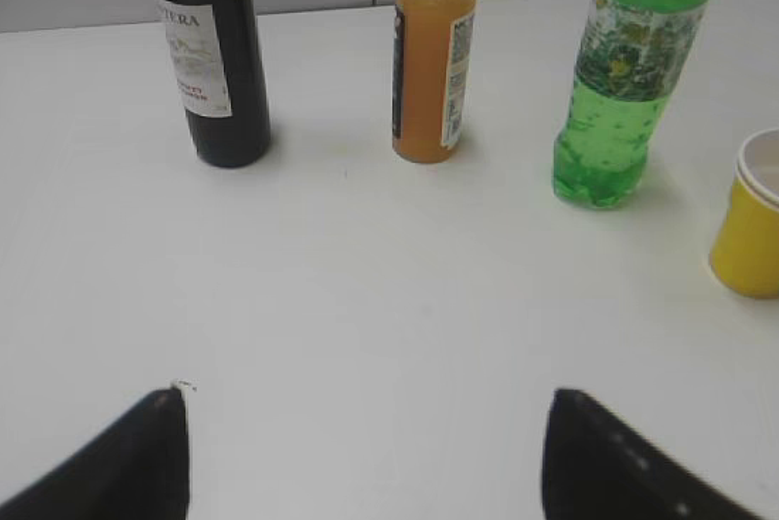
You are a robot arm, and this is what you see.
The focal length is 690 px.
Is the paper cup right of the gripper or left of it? right
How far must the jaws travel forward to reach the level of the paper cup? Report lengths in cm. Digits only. 26
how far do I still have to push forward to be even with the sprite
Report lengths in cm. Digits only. 29
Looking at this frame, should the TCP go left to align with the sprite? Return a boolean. False
